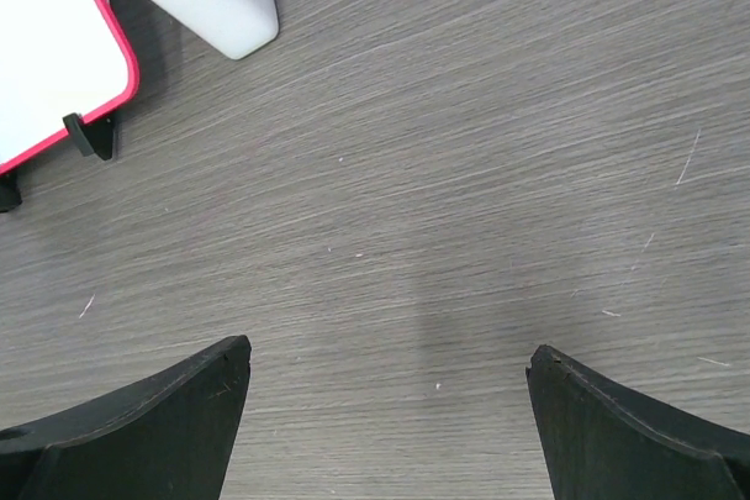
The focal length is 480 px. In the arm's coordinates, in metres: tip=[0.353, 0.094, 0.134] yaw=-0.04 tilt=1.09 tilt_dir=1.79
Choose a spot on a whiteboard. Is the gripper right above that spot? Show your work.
Whiteboard: pixel (65, 54)
Going straight down, the gripper lands at: (486, 362)
Error right in the image: about -0.279 m
Error up in the image: about 0.216 m
Image right, in the arm's axes = (cos(yaw), sin(yaw)) = (cos(-0.04), sin(-0.04)) = (0.999, -0.040)
Image up, in the arm's axes = (-sin(yaw), cos(yaw)) = (0.040, 0.999)
Move = error right * image right + error up * image up = -0.279 * (0.999, -0.040) + 0.216 * (0.040, 0.999) = (-0.270, 0.227) m
Target = tip + move = (0.353, 0.094) + (-0.270, 0.227) = (0.083, 0.321) m
Distance to move = sqrt((-0.270)^2 + 0.227^2) = 0.353 m
Lined up (within 0.02 m)? 0.353 >= 0.02, so no
